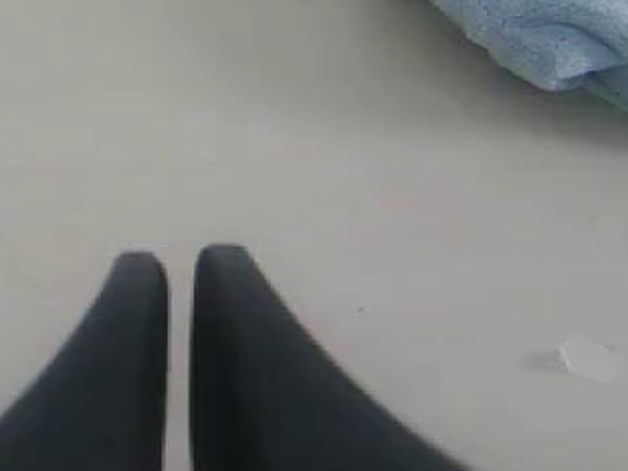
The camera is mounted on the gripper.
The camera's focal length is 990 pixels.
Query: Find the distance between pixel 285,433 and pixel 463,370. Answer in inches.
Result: 11
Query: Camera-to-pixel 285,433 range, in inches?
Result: 3
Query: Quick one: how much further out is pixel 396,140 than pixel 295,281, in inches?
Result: 3
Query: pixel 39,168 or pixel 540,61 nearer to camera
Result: pixel 39,168
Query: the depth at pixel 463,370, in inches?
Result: 14
